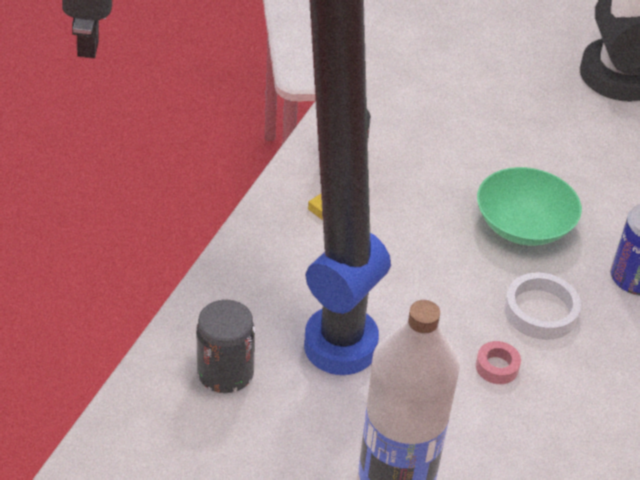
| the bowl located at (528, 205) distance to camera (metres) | 1.75 |
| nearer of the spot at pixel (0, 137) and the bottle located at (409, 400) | bottle located at (409, 400) |
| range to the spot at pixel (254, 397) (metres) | 1.49 |
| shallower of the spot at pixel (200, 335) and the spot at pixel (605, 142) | spot at pixel (200, 335) |
